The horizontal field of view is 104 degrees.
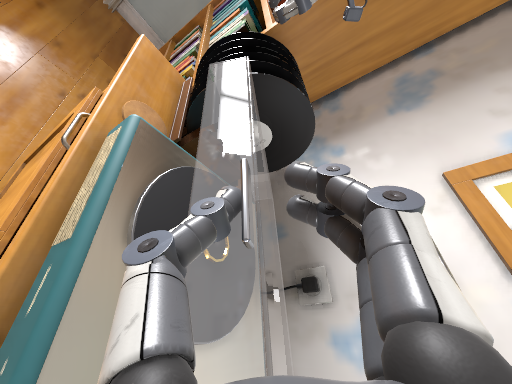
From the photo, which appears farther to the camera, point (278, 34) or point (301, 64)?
point (301, 64)

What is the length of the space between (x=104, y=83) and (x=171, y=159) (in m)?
1.394

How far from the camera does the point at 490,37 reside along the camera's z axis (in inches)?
22.07

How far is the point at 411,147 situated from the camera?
540mm

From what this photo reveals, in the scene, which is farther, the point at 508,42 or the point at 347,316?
the point at 508,42

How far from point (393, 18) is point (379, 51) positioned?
0.085 meters

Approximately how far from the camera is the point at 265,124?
0.451m

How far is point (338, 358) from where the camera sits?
427 millimetres

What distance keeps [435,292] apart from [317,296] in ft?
1.715

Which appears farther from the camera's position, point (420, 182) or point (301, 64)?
point (301, 64)

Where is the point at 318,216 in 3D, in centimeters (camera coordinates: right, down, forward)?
(3.5, 1.4, 11.2)

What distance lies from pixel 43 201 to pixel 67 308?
148 millimetres

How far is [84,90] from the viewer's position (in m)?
1.138

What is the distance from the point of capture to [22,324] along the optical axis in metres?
0.171

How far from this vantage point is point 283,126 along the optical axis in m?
0.457

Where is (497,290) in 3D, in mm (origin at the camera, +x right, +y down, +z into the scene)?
(433, 177, 357)

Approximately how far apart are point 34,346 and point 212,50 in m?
0.568

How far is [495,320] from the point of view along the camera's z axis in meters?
0.343

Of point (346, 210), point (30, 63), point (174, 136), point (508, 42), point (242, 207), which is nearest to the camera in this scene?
point (346, 210)

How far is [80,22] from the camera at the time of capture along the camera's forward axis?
1.255 meters

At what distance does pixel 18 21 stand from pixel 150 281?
1.676 m

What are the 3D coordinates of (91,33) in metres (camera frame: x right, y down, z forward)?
(-1.073, -1.034, 1.298)

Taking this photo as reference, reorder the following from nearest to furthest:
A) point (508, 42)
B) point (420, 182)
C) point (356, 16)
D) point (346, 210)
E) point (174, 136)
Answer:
point (346, 210) < point (356, 16) < point (174, 136) < point (420, 182) < point (508, 42)
